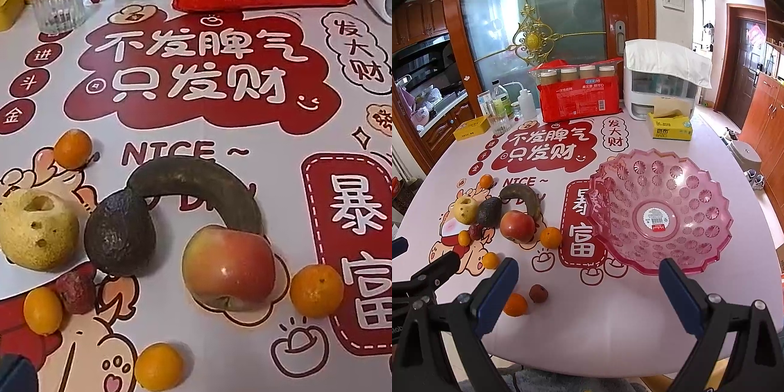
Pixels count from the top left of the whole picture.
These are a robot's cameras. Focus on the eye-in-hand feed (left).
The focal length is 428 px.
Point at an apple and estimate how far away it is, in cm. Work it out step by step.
Location: (229, 266)
Endpoints: (182, 268), (279, 268)
Size in the image = 279 - 182 = 97 px
True size ≈ 7.0 cm
Distance = focal length · true size / size in the image = 428 · 7.0 / 97 = 30.9 cm
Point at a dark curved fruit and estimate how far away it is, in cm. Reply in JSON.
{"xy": [201, 185], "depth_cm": 36.7}
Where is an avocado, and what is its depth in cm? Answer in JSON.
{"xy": [120, 234], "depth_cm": 31.2}
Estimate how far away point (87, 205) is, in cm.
38.4
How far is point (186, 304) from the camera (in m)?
0.330
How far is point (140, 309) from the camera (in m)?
0.327
